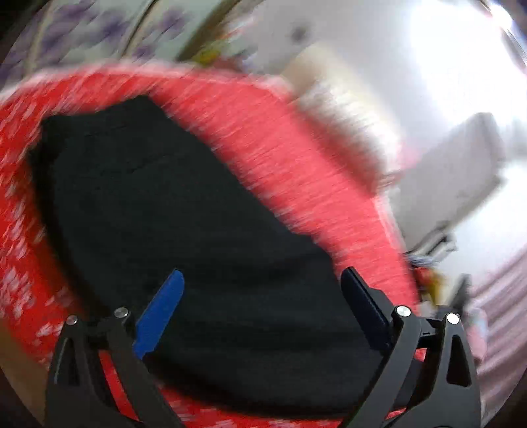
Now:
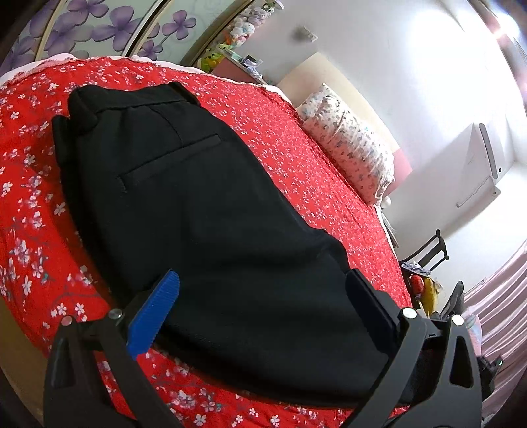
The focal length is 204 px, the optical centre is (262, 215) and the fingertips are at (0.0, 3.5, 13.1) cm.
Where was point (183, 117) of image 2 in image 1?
[151, 131]
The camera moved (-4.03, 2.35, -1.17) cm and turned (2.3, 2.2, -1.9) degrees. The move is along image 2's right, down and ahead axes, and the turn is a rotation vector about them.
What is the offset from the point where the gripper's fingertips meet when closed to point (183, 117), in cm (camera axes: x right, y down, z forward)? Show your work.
Same point in image 1: (151, 131)
Lens distortion: too large to triangulate
Estimated depth ≈ 16.9 cm
Right of the camera ≈ -7.7 cm
Down from the camera ≈ -9.5 cm
From the fingertips = (right, down, depth) - fingertips = (-7.7, -9.5, 16.9) - (0.0, 3.5, 13.1) = (-7.7, -13.0, 3.8) cm
Is that point where the fingertips would close? no
